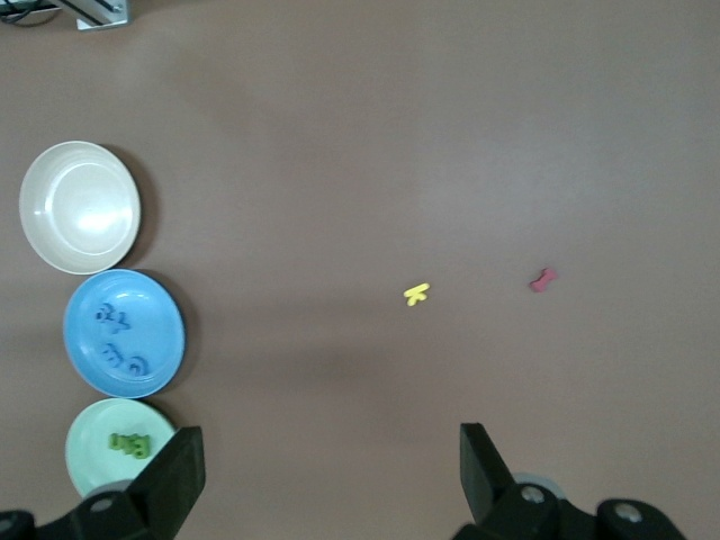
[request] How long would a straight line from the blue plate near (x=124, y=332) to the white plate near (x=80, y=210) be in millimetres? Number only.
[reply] 198
